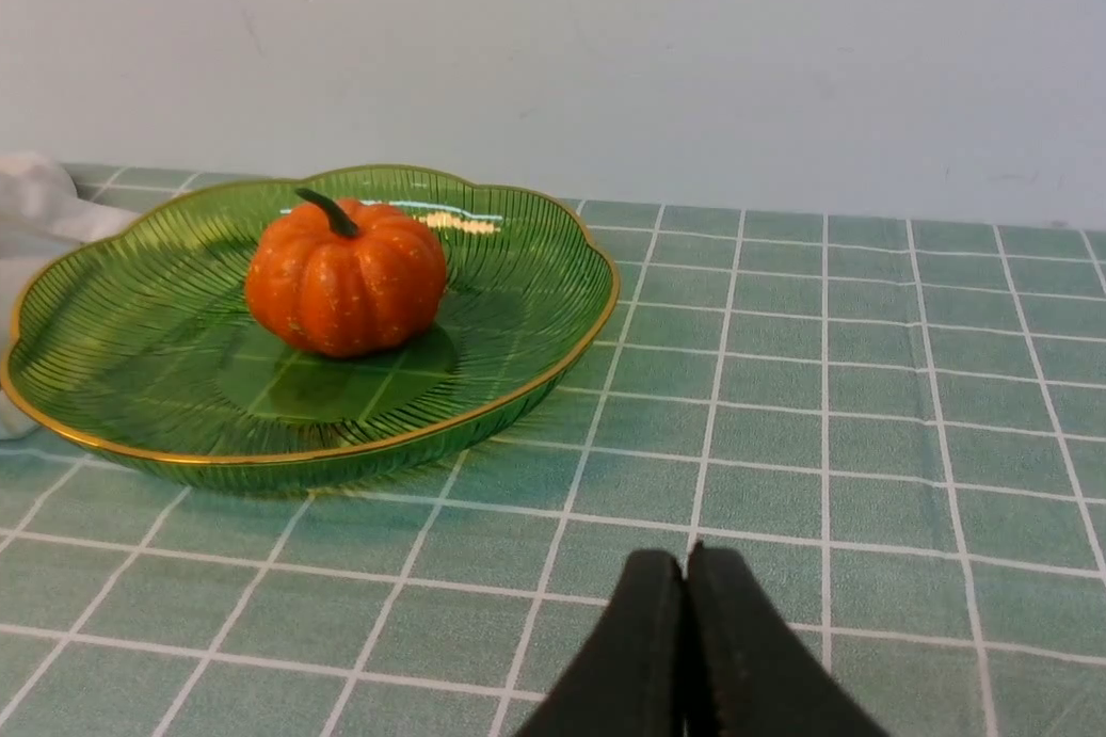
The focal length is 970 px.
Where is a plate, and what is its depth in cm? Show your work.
Location: (302, 463)
Edges: (2, 371), (619, 296)
Size in pixels = sqrt((619 - 2)^2 + (371 - 296)^2) = 622 px
Real size: about 23.6 cm
Depth = focal length * real size / size in pixels = 970 * 23.6 / 622 = 36.8 cm
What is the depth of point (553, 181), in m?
0.576
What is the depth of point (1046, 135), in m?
0.511
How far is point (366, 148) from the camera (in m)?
0.585
